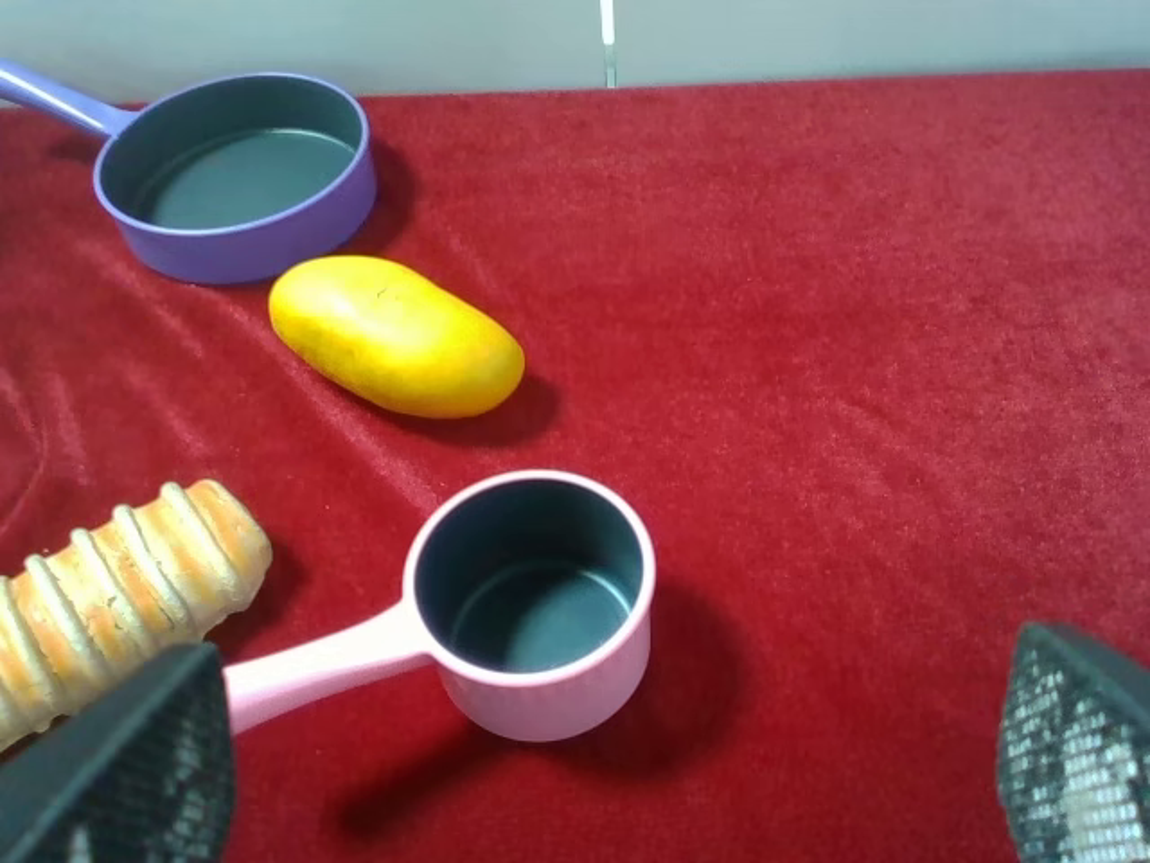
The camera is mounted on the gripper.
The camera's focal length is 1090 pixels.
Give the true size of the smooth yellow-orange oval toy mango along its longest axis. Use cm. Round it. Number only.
11
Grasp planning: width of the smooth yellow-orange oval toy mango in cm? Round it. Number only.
6
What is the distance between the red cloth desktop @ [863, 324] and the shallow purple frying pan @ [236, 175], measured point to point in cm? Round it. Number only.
35
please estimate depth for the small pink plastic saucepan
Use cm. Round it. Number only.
43
